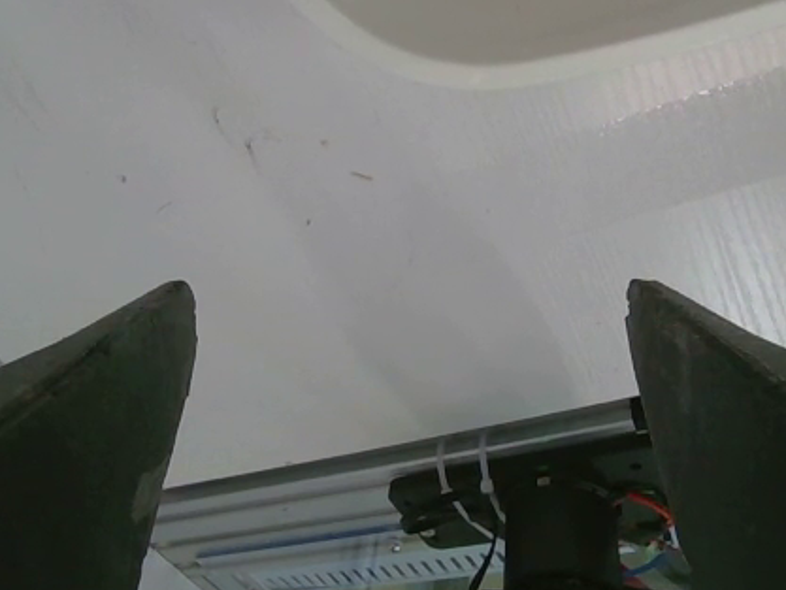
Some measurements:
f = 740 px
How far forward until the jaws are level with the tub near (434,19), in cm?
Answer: approx. 8.8 cm
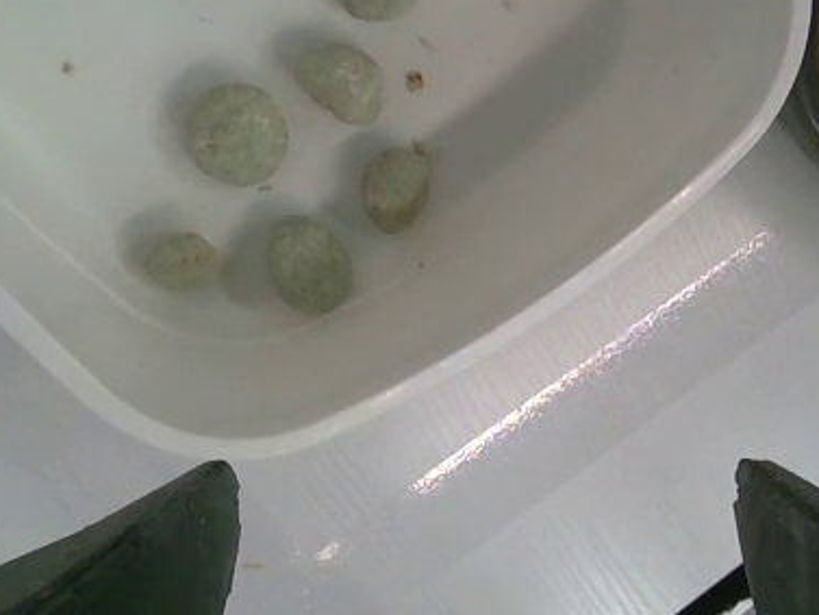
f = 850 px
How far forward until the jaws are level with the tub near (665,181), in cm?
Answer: approx. 16.1 cm
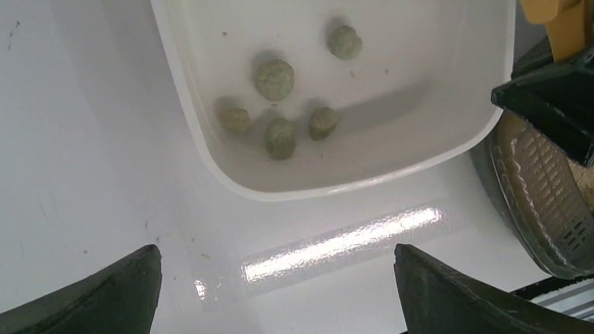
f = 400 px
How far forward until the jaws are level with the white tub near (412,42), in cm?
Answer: approx. 28.7 cm
